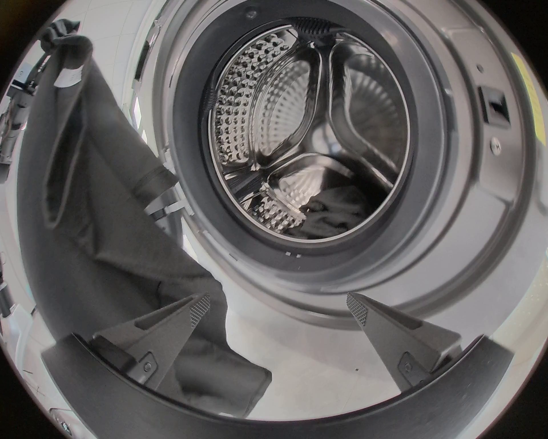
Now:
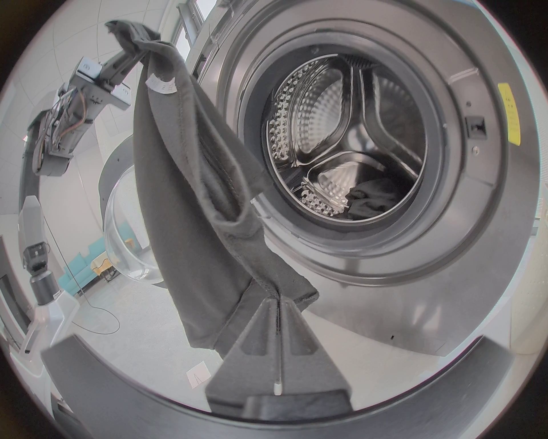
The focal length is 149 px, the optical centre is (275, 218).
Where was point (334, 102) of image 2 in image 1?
[302, 100]
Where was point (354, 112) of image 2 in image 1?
[319, 110]
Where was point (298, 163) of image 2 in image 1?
[257, 166]
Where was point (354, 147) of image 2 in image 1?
[319, 149]
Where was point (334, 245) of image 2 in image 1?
[277, 274]
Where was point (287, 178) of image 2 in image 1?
[243, 182]
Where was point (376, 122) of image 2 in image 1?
[346, 121]
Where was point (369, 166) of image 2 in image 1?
[335, 172]
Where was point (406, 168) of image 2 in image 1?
[378, 175]
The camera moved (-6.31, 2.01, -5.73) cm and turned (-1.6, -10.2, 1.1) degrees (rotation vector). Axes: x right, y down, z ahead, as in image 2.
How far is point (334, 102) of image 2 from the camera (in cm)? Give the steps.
Match in image 1: (302, 100)
Lens distortion: too large to triangulate
Depth by eye ≈ 35.0 cm
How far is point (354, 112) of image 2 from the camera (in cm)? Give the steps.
Match in image 1: (319, 110)
Lens distortion: too large to triangulate
Depth by eye ≈ 32.0 cm
